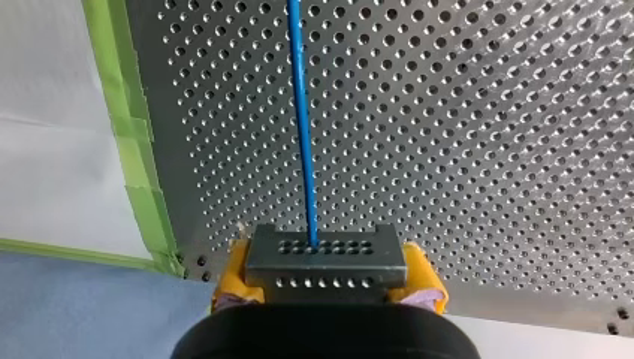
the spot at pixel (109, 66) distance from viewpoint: 16.5 inches
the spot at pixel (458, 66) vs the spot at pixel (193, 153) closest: the spot at pixel (458, 66)
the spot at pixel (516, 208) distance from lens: 17.5 inches
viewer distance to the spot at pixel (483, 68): 14.4 inches
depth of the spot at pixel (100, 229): 22.7 inches
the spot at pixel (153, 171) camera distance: 19.4 inches
